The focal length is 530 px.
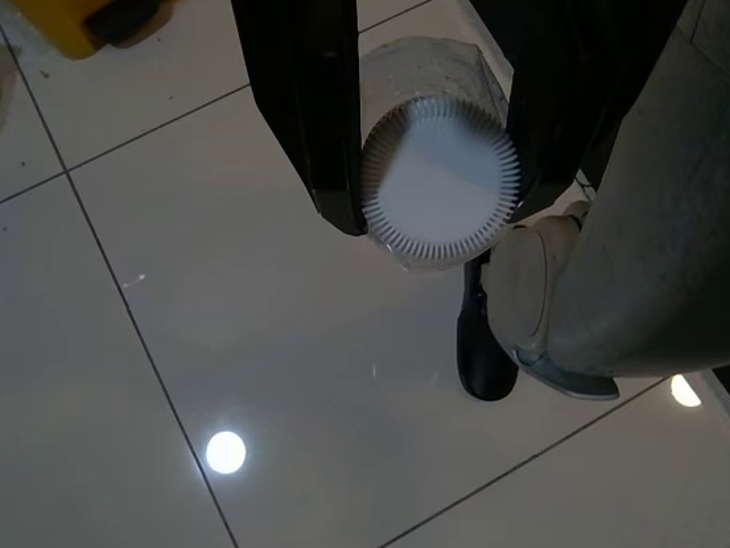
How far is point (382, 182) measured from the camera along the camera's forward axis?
96mm

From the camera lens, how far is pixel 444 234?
0.322 feet

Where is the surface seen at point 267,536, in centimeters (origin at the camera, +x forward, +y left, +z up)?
(55.4, 10.6, -28.4)

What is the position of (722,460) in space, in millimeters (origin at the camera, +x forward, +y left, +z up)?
(541, -388, -202)

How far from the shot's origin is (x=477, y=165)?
0.094 m

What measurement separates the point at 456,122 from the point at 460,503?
53.9 cm

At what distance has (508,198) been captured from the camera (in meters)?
0.096

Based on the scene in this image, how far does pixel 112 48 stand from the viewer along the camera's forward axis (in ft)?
2.216

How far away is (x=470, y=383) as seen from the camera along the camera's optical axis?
562 mm

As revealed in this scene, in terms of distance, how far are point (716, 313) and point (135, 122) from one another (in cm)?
66.2

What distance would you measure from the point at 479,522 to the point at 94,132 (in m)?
0.642

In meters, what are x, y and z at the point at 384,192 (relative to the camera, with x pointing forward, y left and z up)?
(0.096, -0.004, 0.015)

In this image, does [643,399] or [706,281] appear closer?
[706,281]

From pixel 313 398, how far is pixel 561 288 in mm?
401

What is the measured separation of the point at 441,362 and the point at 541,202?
1.646 feet

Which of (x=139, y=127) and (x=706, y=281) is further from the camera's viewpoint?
(x=139, y=127)

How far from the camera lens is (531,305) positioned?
0.286 metres

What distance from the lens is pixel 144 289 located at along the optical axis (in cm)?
61.9

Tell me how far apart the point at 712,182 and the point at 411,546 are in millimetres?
512

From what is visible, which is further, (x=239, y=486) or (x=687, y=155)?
(x=239, y=486)

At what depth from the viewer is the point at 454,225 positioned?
0.320ft
